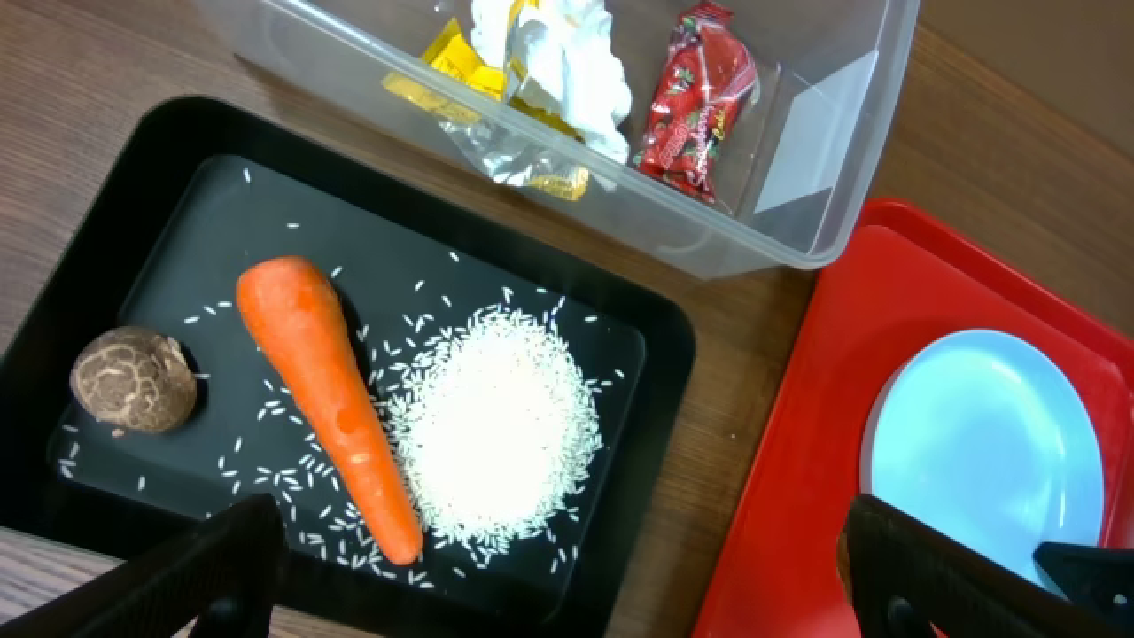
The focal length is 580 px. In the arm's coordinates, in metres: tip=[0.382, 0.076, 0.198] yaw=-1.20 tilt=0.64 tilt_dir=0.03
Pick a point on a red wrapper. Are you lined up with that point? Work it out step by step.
Red wrapper: at (706, 80)
Where the gripper would land if it went straight down: (466, 440)
Error right in the picture: about 0.123 m
Error up in the picture: about 0.201 m
Picture right, in the arm's axes = (cos(yaw), sin(yaw)) = (cos(-1.20), sin(-1.20)) = (0.362, -0.932)
Picture up, in the arm's axes = (-sin(yaw), cos(yaw)) = (0.932, 0.362)
Move = error right * picture right + error up * picture up = 0.123 * (0.362, -0.932) + 0.201 * (0.932, 0.362) = (0.232, -0.042) m
Goal = tip + move = (0.382, 0.076) + (0.232, -0.042) = (0.614, 0.034) m
Distance to move = sqrt(0.232^2 + (-0.042)^2) = 0.236 m
Lined up (within 0.02 m)? 0.236 >= 0.02, so no
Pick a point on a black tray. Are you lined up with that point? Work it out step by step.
Black tray: at (225, 195)
Where the gripper would land if it went straight down: (466, 440)
Error right in the picture: about -0.121 m
Error up in the picture: about 0.118 m
Picture right, in the arm's axes = (cos(yaw), sin(yaw)) = (cos(-1.20), sin(-1.20)) = (0.362, -0.932)
Picture up, in the arm's axes = (-sin(yaw), cos(yaw)) = (0.932, 0.362)
Move = error right * picture right + error up * picture up = -0.121 * (0.362, -0.932) + 0.118 * (0.932, 0.362) = (0.066, 0.155) m
Goal = tip + move = (0.382, 0.076) + (0.066, 0.155) = (0.448, 0.231) m
Distance to move = sqrt(0.066^2 + 0.155^2) = 0.168 m
Lined up (within 0.02 m)? 0.168 >= 0.02, so no
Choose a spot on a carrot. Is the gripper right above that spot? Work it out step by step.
Carrot: at (289, 307)
Where the gripper would land if it went straight down: (466, 440)
Error right in the picture: about -0.079 m
Error up in the picture: about 0.059 m
Picture right, in the arm's axes = (cos(yaw), sin(yaw)) = (cos(-1.20), sin(-1.20)) = (0.362, -0.932)
Picture up, in the arm's axes = (-sin(yaw), cos(yaw)) = (0.932, 0.362)
Move = error right * picture right + error up * picture up = -0.079 * (0.362, -0.932) + 0.059 * (0.932, 0.362) = (0.026, 0.095) m
Goal = tip + move = (0.382, 0.076) + (0.026, 0.095) = (0.408, 0.171) m
Distance to move = sqrt(0.026^2 + 0.095^2) = 0.098 m
Lined up (within 0.02 m)? 0.098 >= 0.02, so no
